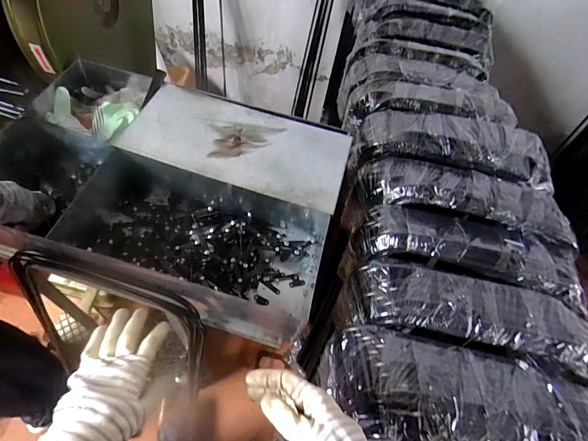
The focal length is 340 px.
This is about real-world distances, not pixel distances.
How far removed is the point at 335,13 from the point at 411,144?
1.04 metres

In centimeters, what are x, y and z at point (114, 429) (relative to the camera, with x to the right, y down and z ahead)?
(-16.2, 18.7, 29.0)

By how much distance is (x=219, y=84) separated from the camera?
180.2 cm

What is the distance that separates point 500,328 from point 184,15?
1726 mm

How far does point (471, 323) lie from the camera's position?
512 millimetres

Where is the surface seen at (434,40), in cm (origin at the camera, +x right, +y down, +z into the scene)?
(39.1, -51.0, 100.2)

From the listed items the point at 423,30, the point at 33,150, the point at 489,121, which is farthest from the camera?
the point at 423,30

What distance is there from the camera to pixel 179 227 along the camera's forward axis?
0.63 meters

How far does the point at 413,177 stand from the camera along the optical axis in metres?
0.65

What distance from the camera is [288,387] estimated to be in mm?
349

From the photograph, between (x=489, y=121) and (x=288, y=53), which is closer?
(x=489, y=121)

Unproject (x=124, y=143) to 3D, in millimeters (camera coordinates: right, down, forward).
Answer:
(-307, -138, 584)

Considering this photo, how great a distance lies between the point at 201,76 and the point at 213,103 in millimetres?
1098

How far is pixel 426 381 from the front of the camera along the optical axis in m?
0.45

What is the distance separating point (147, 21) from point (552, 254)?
3.573ft

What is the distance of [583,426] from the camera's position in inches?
17.78

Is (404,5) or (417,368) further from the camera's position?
(404,5)

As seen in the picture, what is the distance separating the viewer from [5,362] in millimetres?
846

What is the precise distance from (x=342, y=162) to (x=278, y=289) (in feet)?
0.86

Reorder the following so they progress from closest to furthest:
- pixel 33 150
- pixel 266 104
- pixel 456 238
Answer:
pixel 456 238 < pixel 33 150 < pixel 266 104

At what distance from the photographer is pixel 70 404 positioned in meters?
0.29

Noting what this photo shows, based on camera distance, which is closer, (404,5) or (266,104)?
(404,5)

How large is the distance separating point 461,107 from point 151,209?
2.277ft
